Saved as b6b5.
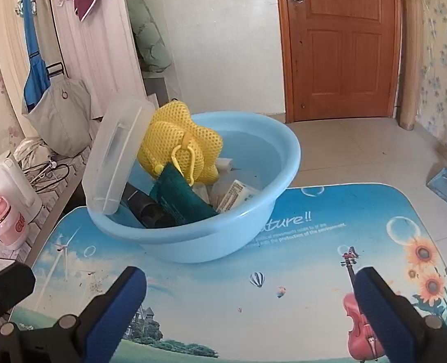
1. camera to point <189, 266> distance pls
~27.2 cm
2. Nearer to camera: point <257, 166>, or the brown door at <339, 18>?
point <257, 166>
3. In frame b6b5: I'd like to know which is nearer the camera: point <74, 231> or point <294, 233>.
point <294, 233>
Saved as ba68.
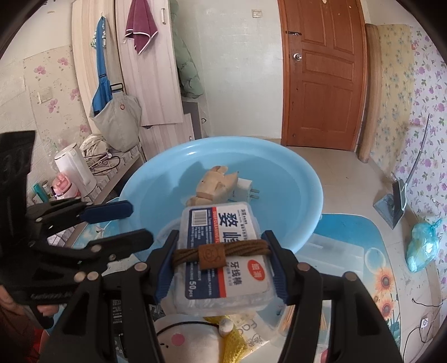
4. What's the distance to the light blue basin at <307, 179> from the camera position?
~19.2 cm
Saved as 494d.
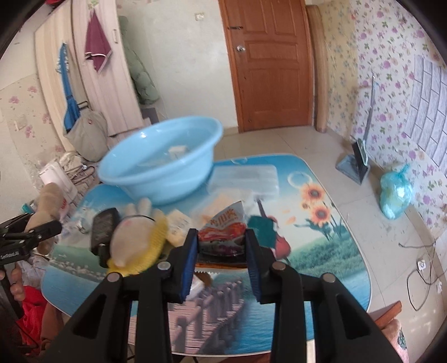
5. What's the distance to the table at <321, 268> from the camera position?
~16.4 cm
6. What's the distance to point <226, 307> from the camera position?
~15.2 cm
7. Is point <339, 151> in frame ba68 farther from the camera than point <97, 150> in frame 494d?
yes
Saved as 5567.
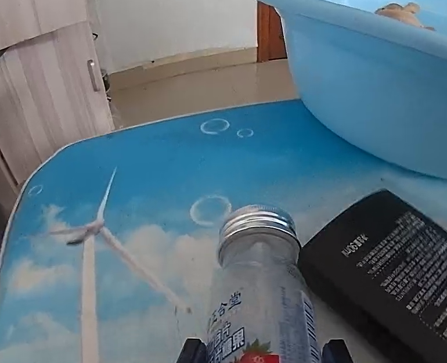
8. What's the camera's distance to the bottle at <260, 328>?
~9.5 cm
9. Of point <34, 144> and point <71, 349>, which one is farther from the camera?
point <34, 144>
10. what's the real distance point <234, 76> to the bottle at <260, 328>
~152.3 cm
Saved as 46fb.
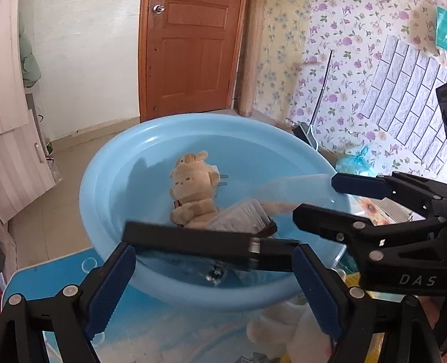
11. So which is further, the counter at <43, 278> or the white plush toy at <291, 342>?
the counter
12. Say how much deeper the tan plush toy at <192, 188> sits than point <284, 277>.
~9.4 cm
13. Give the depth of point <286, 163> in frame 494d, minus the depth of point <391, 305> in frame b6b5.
27.6 cm
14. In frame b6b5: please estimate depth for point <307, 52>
~139.7 cm
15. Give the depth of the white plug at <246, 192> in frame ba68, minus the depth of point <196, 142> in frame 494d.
-10.0 cm
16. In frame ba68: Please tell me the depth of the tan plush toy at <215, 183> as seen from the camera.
~23.2 cm
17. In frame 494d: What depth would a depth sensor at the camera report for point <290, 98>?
~149.2 cm
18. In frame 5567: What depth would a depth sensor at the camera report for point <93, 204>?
~19.0 cm
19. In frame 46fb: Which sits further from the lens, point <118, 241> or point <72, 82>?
point <72, 82>
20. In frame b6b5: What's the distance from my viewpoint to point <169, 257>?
~25.3 cm
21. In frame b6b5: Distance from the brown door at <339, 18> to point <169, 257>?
~167.9 cm
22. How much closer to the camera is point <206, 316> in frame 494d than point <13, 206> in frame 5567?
73.0 cm
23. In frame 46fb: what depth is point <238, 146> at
~29.9 cm
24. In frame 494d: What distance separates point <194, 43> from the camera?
~108.0 cm
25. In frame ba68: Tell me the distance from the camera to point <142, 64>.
~61.6 cm
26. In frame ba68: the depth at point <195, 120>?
~118.6 cm
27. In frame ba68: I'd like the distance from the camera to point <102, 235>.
~25.8 cm
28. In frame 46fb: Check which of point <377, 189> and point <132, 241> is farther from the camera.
point <377, 189>
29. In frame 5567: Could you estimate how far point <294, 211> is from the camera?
~17.1 cm
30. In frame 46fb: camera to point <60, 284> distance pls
~16.7 cm
